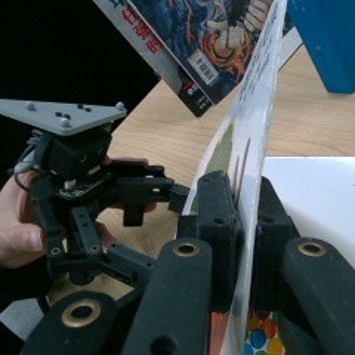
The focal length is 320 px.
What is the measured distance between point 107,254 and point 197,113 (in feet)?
0.824

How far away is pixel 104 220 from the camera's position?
40.4cm

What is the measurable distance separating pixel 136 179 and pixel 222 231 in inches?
7.78

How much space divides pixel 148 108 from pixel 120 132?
0.210 ft

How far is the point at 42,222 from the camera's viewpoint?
8.57 inches

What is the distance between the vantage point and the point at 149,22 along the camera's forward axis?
352 millimetres

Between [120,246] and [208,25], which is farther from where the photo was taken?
[208,25]

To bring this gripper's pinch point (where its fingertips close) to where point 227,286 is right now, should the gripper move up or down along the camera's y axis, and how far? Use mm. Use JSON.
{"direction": "down", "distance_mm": 20}

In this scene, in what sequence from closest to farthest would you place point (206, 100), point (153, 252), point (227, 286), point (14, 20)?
1. point (227, 286)
2. point (153, 252)
3. point (206, 100)
4. point (14, 20)

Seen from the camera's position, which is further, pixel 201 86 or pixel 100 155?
pixel 201 86

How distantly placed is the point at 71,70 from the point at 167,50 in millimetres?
553

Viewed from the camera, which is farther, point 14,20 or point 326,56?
point 14,20

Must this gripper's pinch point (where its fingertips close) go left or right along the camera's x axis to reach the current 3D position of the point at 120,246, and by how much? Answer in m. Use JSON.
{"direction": "left", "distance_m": 0.053}

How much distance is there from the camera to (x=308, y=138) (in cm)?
25.6

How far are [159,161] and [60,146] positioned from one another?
0.600 feet

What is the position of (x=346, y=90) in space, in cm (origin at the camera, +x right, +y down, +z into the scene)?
(14.2, -7.2, 25.7)

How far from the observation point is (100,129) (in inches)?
10.07

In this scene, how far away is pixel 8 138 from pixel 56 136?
2.219ft

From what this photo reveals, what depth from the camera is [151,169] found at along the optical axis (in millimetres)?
286

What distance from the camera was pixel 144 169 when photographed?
0.931ft

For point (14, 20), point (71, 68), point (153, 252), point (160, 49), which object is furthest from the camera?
point (71, 68)

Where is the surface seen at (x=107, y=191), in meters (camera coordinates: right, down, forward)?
(-0.055, 0.011, 0.261)

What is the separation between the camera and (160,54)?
0.371m

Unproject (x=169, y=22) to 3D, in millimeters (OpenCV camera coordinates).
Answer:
(-8, -172, 358)

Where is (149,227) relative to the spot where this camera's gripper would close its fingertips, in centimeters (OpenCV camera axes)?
(-4.5, 4.4, 22.0)

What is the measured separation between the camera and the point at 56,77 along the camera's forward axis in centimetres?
83.4

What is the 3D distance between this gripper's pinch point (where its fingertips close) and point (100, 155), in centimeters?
17.1
